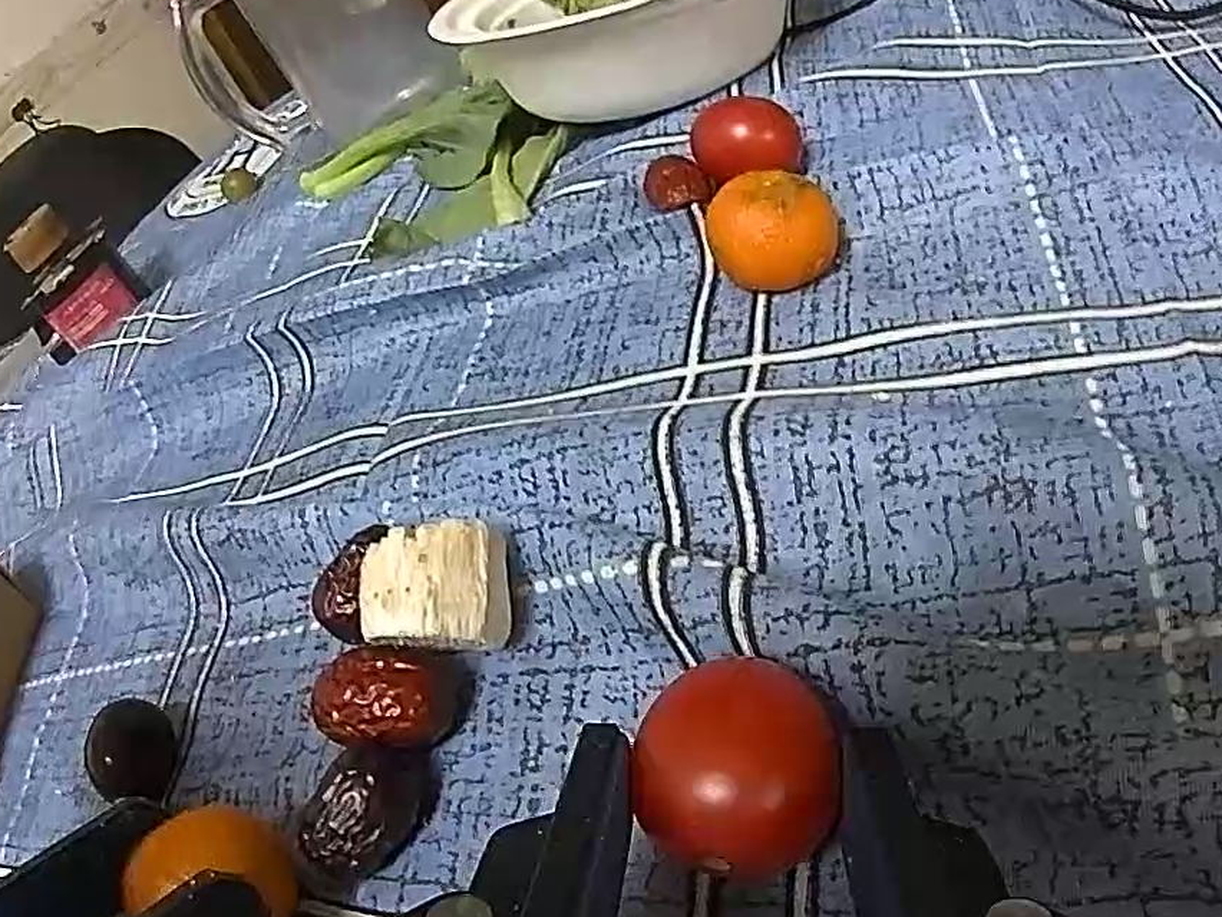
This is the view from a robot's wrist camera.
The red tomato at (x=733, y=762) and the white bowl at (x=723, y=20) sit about 251 mm from each other.
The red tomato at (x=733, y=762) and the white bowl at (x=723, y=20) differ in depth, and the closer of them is the red tomato.
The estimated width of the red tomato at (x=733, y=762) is 28 mm.
